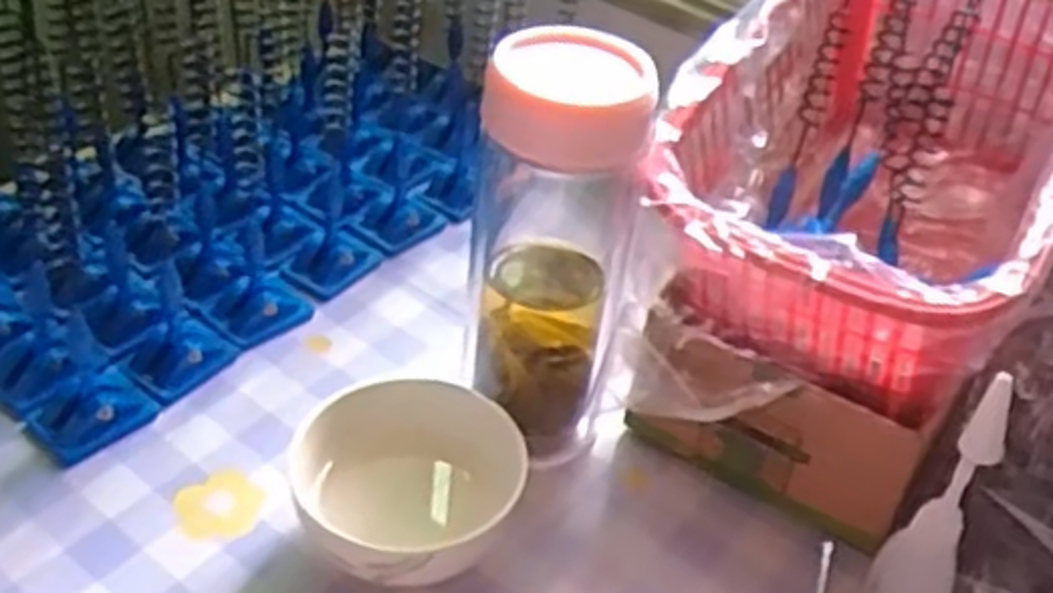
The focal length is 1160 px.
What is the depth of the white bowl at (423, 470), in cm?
45.9
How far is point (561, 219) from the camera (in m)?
0.46
